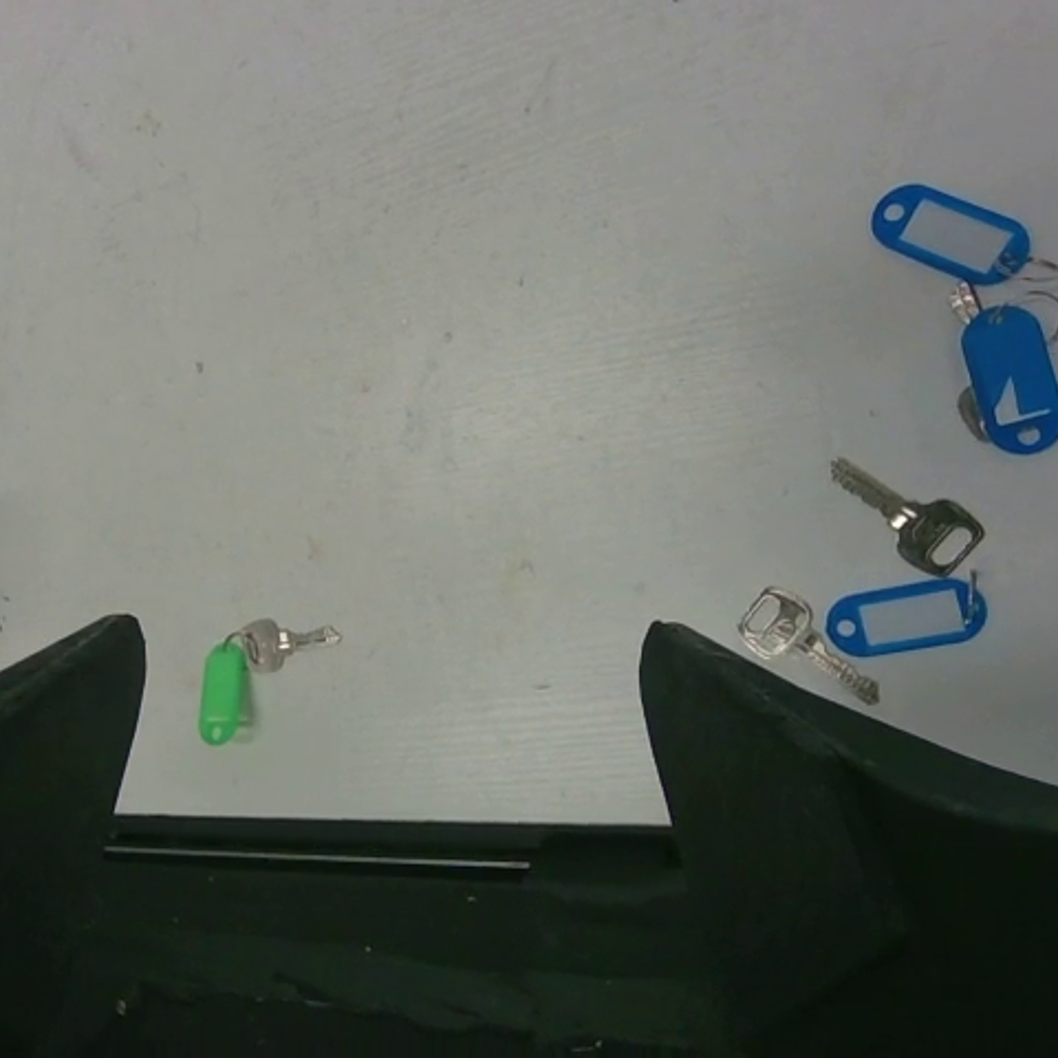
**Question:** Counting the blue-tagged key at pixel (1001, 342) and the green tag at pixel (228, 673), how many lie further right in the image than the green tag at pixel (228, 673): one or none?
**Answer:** One

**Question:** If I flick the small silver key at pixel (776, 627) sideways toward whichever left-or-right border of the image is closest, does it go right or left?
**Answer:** Right

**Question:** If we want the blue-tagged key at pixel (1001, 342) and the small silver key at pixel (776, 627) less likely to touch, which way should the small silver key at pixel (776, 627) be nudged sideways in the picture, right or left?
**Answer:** Left

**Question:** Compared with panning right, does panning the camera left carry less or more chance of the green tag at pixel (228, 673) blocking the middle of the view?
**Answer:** More

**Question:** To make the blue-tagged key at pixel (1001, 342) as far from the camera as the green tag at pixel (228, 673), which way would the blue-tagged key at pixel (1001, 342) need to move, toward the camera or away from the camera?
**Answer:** Away from the camera

